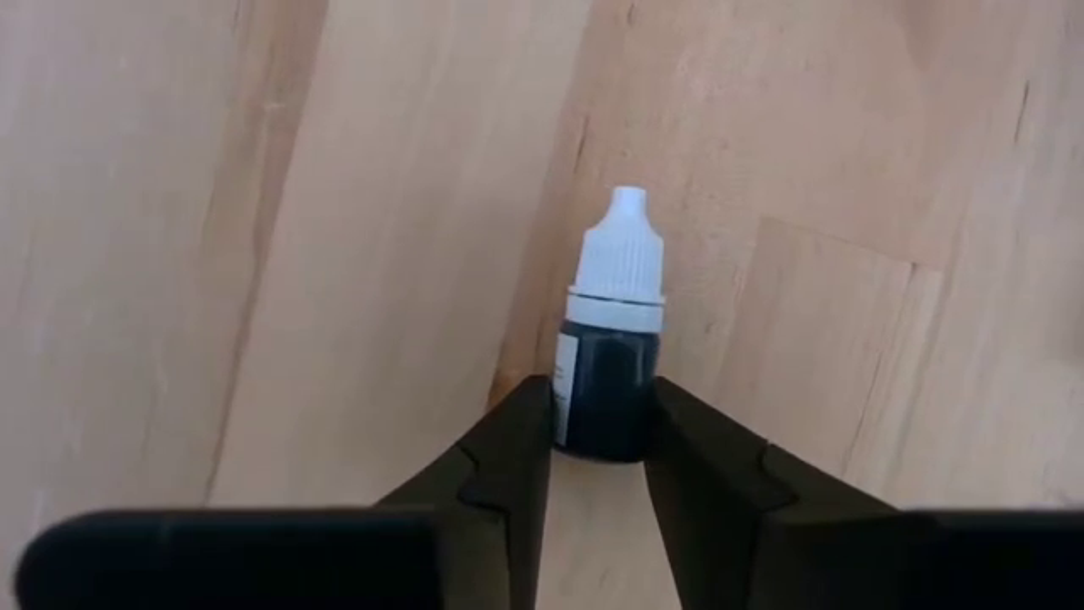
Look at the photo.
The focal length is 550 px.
width of the small bottle:
0.6 in
the small bottle len:
1.8 in
depth at the small bottle:
3.5 in
sensor-to-white cap distance:
3.6 in
